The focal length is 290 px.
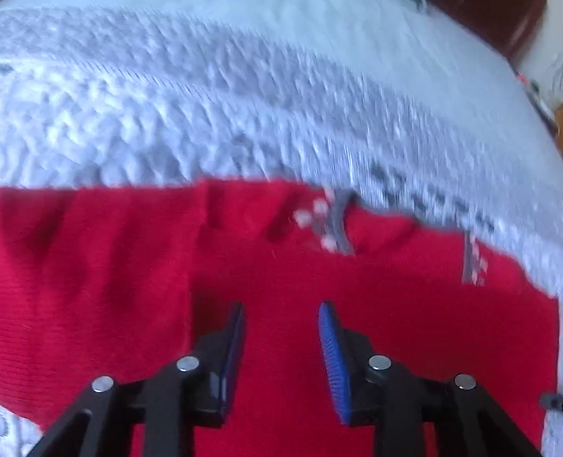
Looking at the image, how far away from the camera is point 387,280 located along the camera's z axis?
0.206 m

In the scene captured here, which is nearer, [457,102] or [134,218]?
[134,218]

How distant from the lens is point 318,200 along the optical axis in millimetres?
225

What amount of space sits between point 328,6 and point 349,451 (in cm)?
68.1

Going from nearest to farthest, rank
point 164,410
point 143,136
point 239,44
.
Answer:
point 164,410 < point 143,136 < point 239,44

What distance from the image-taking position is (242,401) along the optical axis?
138 mm

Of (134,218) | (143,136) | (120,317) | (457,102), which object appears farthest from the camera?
(457,102)

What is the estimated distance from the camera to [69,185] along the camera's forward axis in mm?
159

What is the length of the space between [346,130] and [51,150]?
0.274m

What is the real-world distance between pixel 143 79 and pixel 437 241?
32.0cm

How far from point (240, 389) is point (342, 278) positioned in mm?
100

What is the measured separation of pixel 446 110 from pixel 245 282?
0.434 metres

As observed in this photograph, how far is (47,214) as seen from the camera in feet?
0.457

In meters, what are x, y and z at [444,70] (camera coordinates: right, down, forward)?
(0.351, -0.344, 0.488)

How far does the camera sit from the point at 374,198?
0.253 metres

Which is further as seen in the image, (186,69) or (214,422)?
(186,69)

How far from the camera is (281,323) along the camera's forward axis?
0.168 metres

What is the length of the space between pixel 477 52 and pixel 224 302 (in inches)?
47.16

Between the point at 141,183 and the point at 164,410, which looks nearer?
the point at 164,410

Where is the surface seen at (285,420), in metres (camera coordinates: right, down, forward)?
(0.002, 0.109, 0.139)

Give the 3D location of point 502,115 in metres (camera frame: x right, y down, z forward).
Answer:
(0.531, -0.275, 0.507)

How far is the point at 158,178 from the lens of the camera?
18.9 centimetres

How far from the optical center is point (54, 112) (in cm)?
17.7
